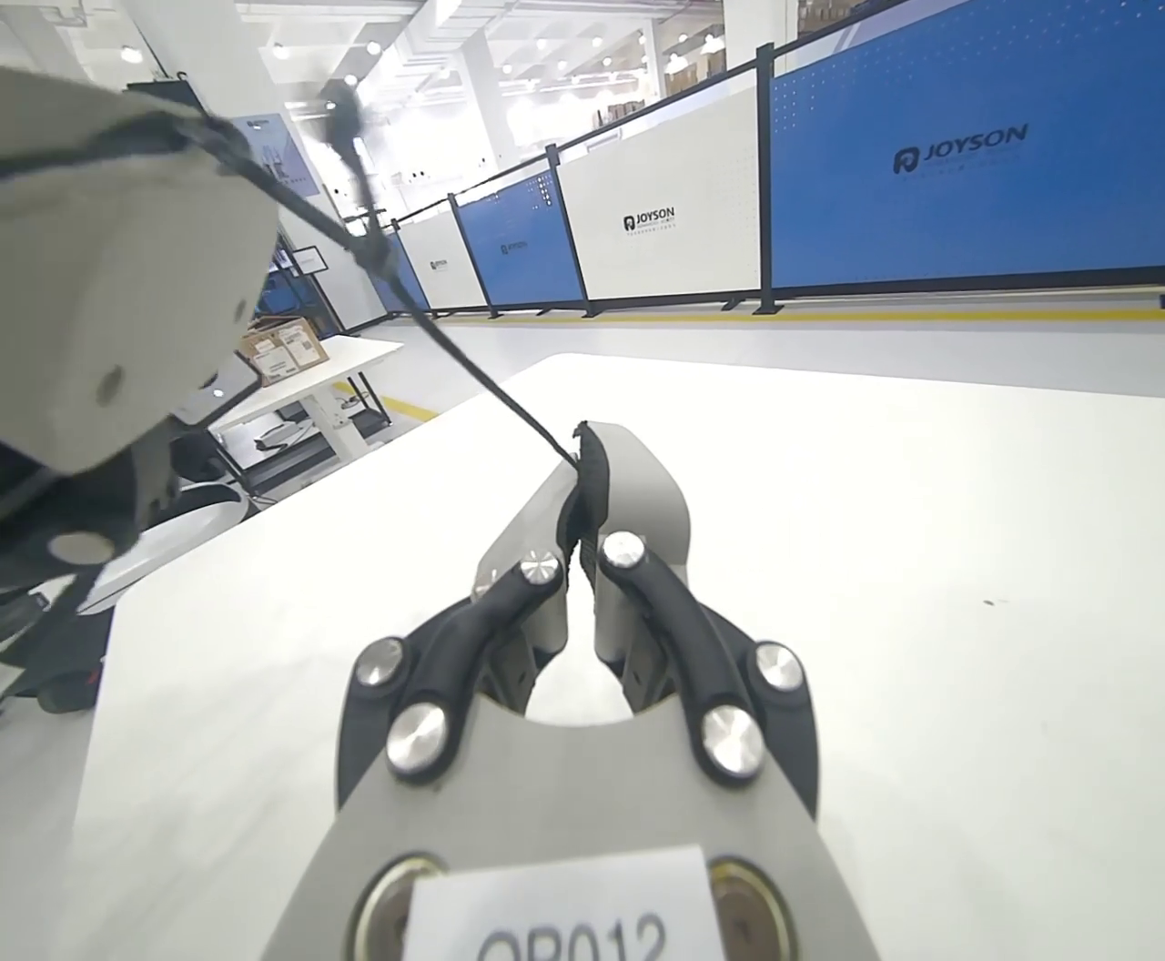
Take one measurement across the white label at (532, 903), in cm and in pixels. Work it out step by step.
True span ≈ 3.4 cm
Edges: (411, 903), (712, 903)
Span in the image = 712 − 411 = 301 px
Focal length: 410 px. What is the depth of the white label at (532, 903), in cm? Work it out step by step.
Depth = focal length × true span / span in the image = 410 × 3.4 / 301 = 4.6 cm
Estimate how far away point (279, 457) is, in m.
2.136
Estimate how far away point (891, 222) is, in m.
1.805
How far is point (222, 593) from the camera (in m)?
0.342
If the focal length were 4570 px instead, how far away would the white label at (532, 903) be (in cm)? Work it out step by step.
Depth = focal length × true span / span in the image = 4570 × 3.4 / 301 = 51.6 cm
